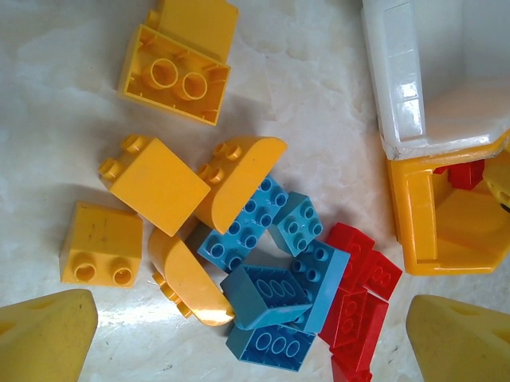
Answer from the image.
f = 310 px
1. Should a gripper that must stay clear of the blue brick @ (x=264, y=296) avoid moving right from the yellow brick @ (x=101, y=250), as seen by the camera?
Yes.
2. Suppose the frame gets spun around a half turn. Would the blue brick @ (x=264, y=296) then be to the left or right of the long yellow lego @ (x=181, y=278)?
Left.
